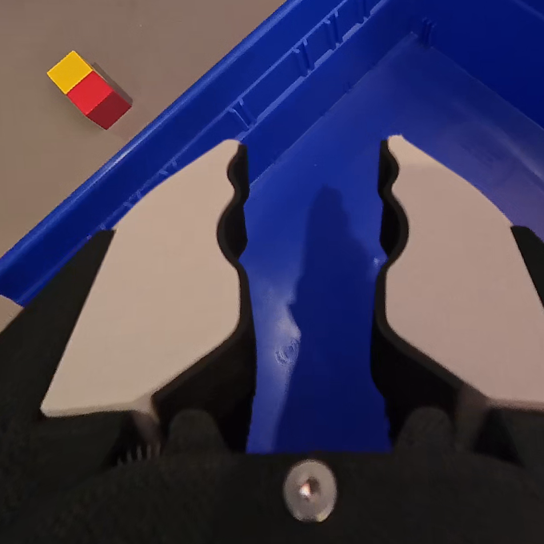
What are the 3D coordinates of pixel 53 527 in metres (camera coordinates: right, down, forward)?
(-0.022, 0.025, 0.057)

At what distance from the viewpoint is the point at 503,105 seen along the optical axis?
10.40 inches

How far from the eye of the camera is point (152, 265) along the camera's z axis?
0.294ft

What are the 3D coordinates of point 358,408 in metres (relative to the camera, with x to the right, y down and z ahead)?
(0.051, 0.071, 0.274)

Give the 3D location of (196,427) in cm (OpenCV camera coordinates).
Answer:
(-0.9, 1.9, 6.7)

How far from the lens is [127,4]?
341mm

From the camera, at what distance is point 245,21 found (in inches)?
12.45

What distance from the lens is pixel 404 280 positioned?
8.2cm

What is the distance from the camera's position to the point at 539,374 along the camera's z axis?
6.7cm

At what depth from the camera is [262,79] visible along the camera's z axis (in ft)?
0.734

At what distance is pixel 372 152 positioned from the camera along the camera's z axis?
0.282 metres

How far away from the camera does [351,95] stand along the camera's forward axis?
0.288 metres
